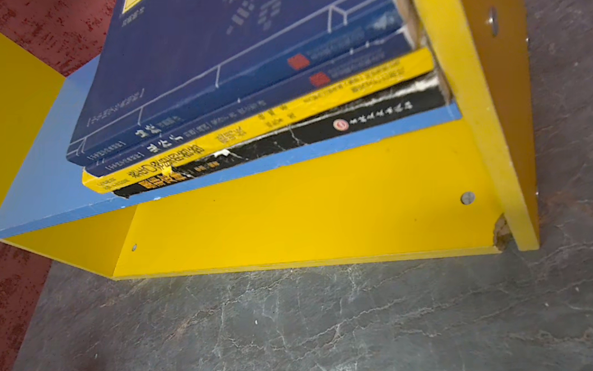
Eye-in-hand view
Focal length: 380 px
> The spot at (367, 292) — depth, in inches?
11.1
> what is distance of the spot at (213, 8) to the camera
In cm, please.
17.4
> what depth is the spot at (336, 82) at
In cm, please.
13.5
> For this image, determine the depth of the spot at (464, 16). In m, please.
0.110
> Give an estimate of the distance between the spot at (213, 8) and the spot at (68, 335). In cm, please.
53.3
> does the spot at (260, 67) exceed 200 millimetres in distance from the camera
No
